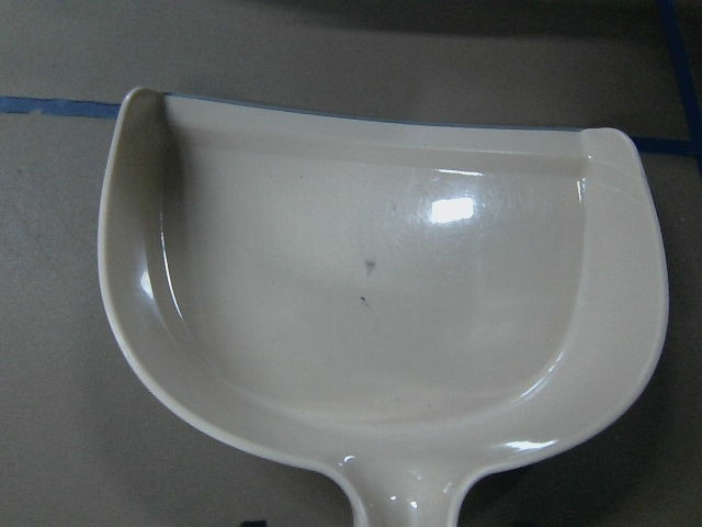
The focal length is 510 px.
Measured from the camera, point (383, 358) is 22.4 centimetres away.
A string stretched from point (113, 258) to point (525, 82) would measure 23.4 centimetres.
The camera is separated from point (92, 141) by 25.1 centimetres.
